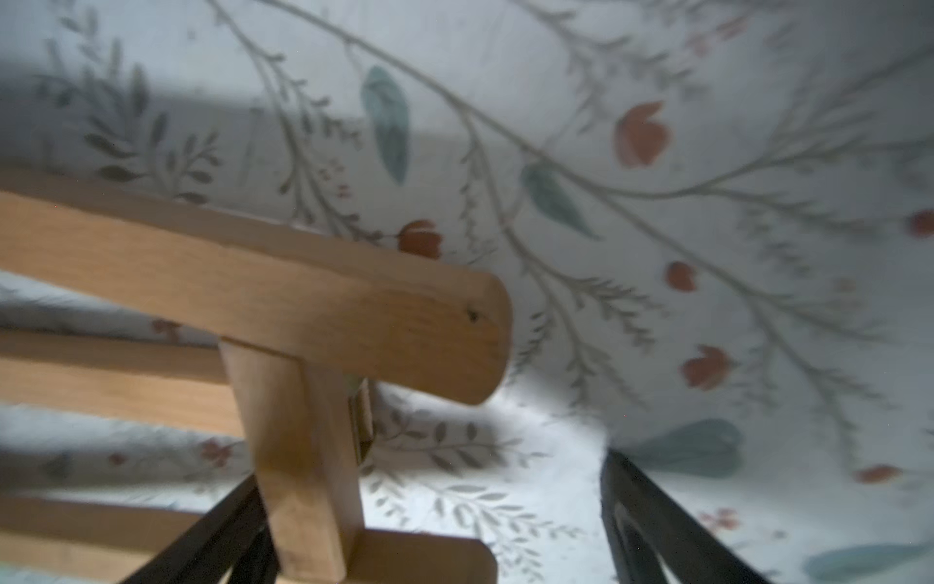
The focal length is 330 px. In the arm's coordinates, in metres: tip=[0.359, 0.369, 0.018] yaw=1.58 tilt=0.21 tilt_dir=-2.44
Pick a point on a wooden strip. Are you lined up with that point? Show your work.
Wooden strip: at (287, 459)
Spot straight below the gripper: (458, 452)
Error right in the picture ≈ -0.034 m
Error up in the picture ≈ 0.022 m (as if seen from straight overhead; perspective puts the point's pixel below the landing spot)
Picture right, in the arm's axes = (cos(yaw), sin(yaw)) = (cos(1.58), sin(1.58)) = (-0.009, 1.000)
Picture up, in the arm's axes = (-sin(yaw), cos(yaw)) = (-1.000, -0.009)
Move = error right * picture right + error up * picture up = -0.034 * (-0.009, 1.000) + 0.022 * (-1.000, -0.009) = (-0.022, -0.034) m
New position = tip + move = (0.359, 0.369) + (-0.022, -0.034) = (0.337, 0.335) m
Distance to move = sqrt((-0.022)^2 + (-0.034)^2) = 0.040 m
Lined up (within 0.02 m)? 0.040 >= 0.02, so no
